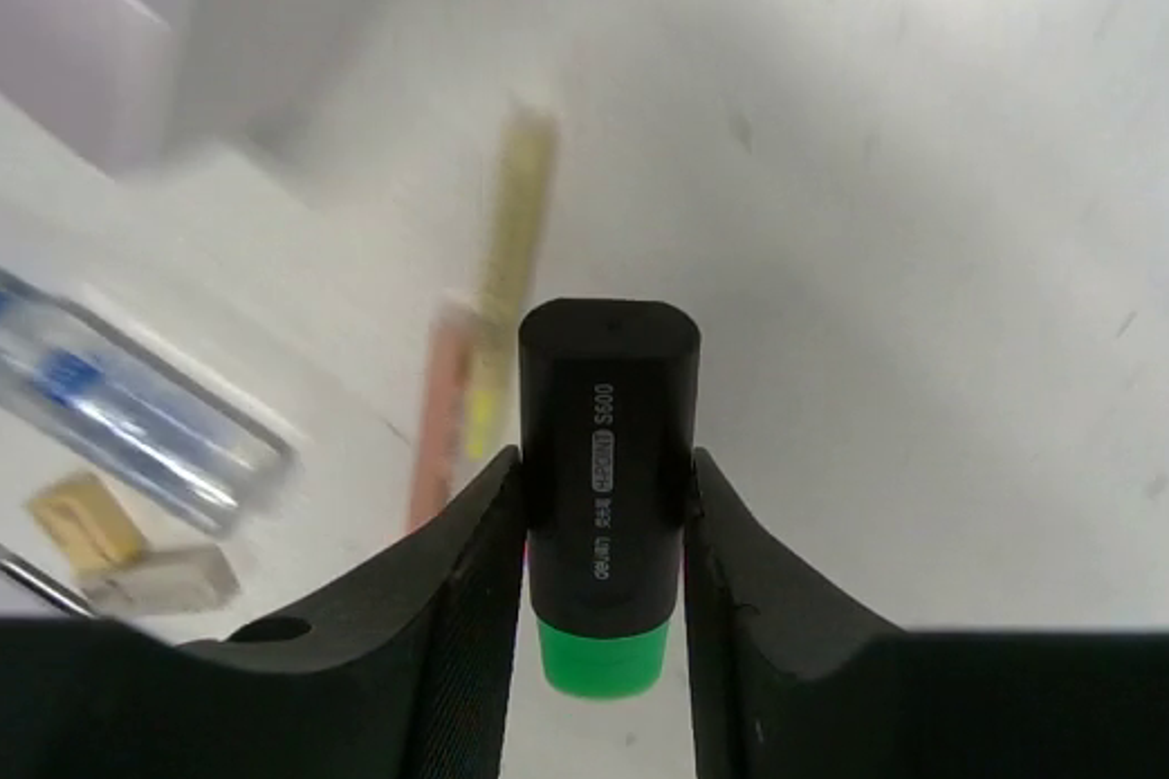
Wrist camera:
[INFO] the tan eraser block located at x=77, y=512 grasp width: 2.4 cm
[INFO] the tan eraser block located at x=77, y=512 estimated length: 3.5 cm
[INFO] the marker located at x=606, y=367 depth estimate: 11.4 cm
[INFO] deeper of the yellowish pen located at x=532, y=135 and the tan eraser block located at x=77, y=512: The tan eraser block
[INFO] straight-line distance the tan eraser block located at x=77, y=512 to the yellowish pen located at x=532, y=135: 21.0 cm
